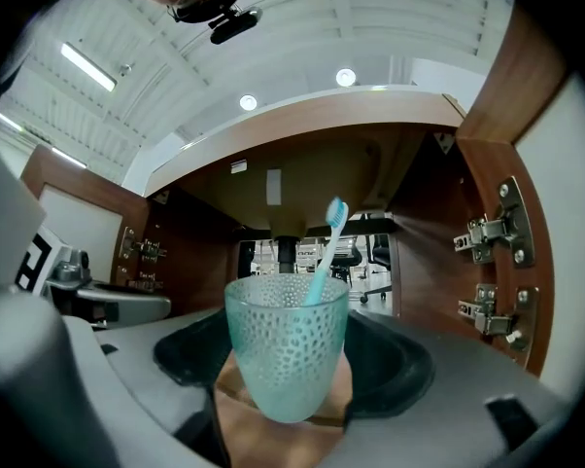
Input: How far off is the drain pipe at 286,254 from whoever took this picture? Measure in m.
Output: about 0.294 m
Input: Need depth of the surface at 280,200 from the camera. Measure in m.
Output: about 0.249 m
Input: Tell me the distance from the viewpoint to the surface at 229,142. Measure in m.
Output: about 0.160 m
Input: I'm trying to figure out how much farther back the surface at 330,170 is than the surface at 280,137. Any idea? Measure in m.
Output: about 0.078 m
